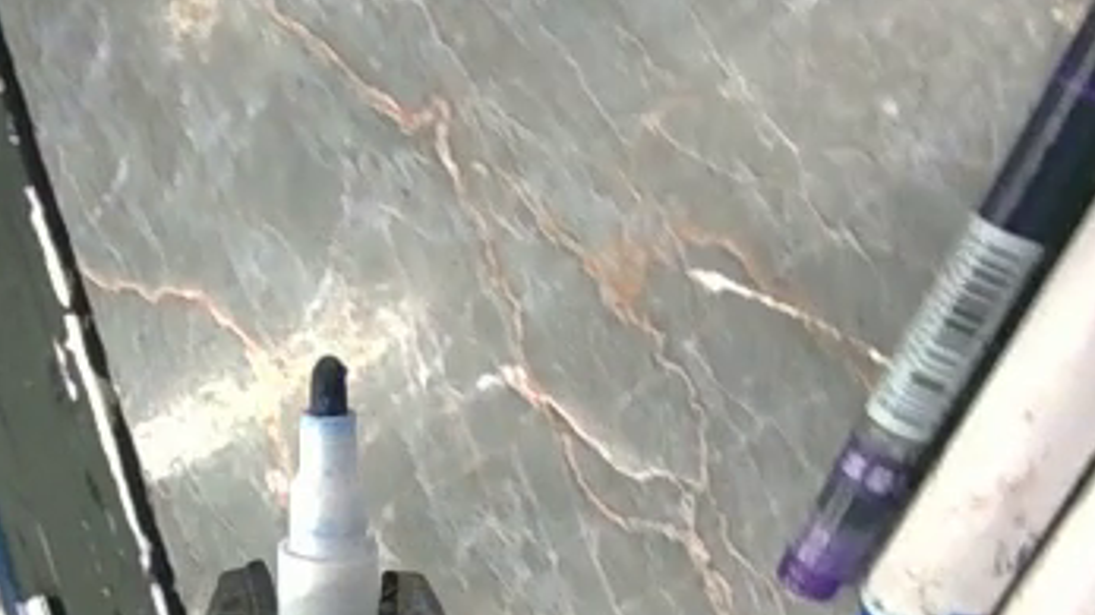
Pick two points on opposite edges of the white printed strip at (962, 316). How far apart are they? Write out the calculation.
Real size ~ 3.0 cm
Edge pixels: (893, 436), (1010, 234)
Size in pixels = sqrt((1010 - 893)**2 + (436 - 234)**2) = 233 px
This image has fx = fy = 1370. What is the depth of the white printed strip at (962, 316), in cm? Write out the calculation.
Distance = focal length * real size / size in pixels = 1370 * 3.0 / 233 = 17.6 cm
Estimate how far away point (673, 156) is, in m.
0.208
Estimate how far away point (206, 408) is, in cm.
29.2
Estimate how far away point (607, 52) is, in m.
0.213
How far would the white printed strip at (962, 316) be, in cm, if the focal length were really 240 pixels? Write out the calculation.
Distance = focal length * real size / size in pixels = 240 * 3.0 / 233 = 3.1 cm
